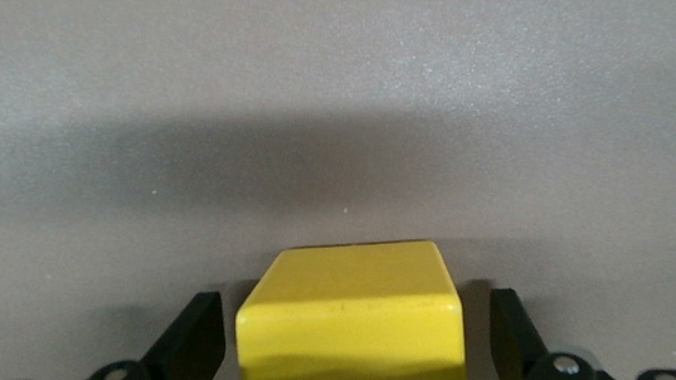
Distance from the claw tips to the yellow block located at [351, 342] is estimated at 6cm.
